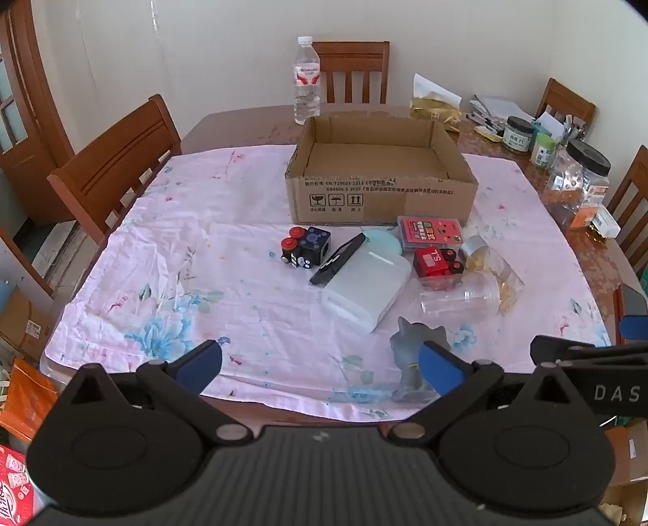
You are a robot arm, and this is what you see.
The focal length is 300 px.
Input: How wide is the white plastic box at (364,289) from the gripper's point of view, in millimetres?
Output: 63 mm
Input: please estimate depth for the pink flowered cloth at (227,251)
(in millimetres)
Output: 386 mm
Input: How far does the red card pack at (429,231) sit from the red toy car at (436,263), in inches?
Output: 2.3 in
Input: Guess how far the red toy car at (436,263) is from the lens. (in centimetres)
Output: 32.4 cm
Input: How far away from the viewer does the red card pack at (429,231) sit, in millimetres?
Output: 364 mm
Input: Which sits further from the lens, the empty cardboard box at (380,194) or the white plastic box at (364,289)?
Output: the empty cardboard box
